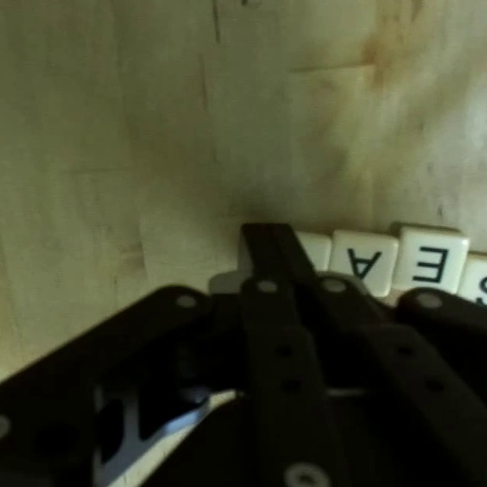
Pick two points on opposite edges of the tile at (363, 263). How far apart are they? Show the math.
True size ≈ 1.8 cm
Opposite edges: (330, 259), (393, 267)
Apparent size = √((393 − 330)² + (267 − 259)²) = 64 px
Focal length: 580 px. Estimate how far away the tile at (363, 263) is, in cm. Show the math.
Depth = focal length × true size ÷ apparent size = 580 × 1.8 ÷ 64 = 16.3 cm
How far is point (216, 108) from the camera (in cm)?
16.5
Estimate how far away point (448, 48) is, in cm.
15.1
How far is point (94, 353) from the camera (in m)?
0.103
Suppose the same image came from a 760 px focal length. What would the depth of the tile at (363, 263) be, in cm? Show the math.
Depth = focal length × true size ÷ apparent size = 760 × 1.8 ÷ 64 = 21.4 cm
